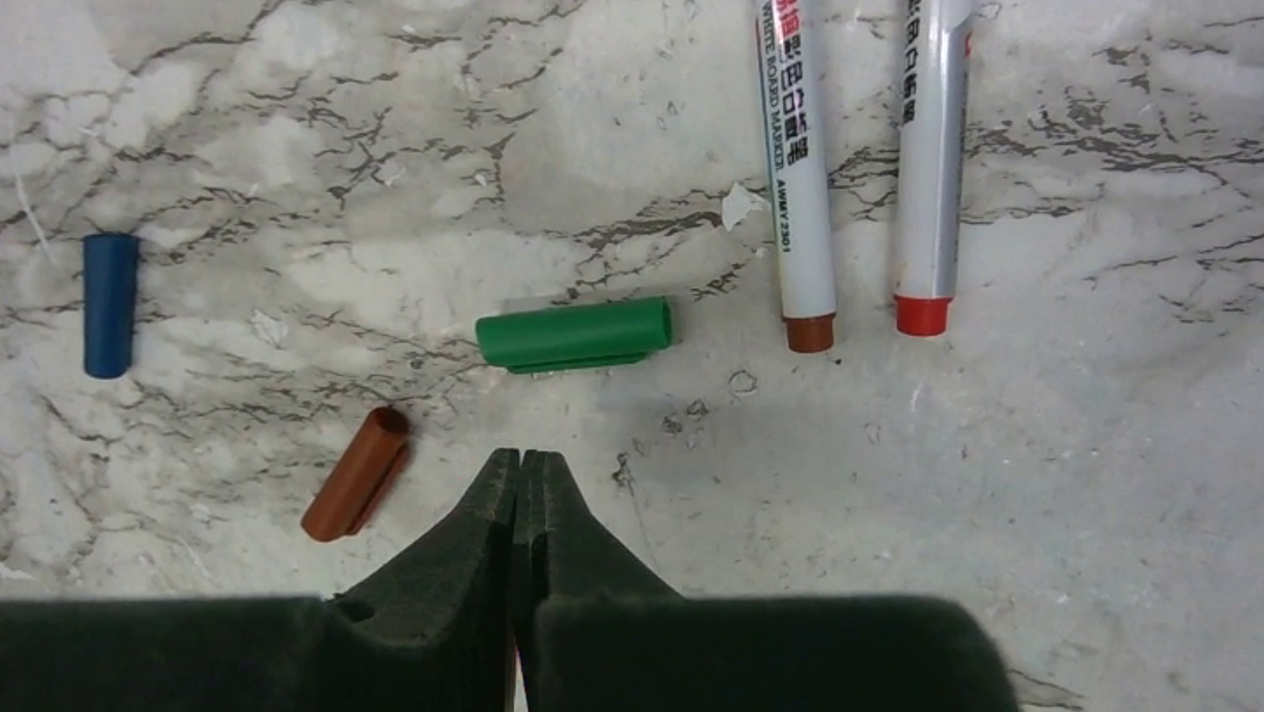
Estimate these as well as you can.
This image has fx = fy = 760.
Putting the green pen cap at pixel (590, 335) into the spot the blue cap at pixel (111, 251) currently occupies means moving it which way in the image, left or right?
left
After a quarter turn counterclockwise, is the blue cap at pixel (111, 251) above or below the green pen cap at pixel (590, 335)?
below
